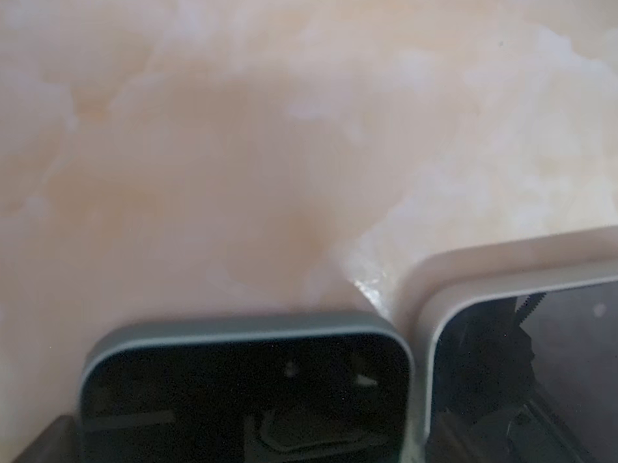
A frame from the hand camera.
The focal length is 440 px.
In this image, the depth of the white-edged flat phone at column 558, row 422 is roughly 12.4 cm.
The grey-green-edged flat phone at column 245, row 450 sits 9.9 cm from the camera.
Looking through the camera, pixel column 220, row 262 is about 9.4 cm away.
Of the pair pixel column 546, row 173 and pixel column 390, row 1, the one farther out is pixel column 546, row 173.
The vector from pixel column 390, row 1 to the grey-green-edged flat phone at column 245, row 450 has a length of 9.4 cm.
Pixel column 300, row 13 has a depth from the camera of 8.4 cm.
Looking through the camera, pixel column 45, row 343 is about 8.7 cm away.
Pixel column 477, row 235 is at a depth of 11.2 cm.
